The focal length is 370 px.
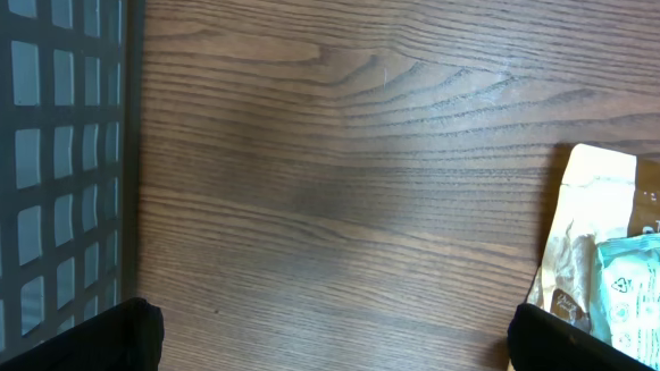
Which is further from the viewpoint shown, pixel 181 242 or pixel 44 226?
pixel 181 242

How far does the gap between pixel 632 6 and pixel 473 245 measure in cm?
18.8

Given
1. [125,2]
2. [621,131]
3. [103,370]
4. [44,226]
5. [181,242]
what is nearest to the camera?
[103,370]

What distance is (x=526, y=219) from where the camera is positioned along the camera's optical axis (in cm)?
26.9

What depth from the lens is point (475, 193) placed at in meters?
0.269

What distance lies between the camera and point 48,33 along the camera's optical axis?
16.7cm

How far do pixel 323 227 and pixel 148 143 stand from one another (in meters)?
0.150

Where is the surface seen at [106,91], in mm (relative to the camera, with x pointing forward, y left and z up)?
(217, 132, 56)

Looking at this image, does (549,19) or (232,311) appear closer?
(549,19)

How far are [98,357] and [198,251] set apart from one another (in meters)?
0.232

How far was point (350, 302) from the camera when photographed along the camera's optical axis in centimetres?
29.4

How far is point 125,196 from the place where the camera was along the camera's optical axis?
262 mm

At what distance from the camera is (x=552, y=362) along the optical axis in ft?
0.252

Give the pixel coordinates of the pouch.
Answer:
(602,227)

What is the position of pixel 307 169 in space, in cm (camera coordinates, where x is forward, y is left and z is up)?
(27.7, 1.7, 1.2)

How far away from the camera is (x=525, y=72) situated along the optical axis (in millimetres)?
250

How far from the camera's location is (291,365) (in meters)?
0.311

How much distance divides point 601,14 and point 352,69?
0.166m
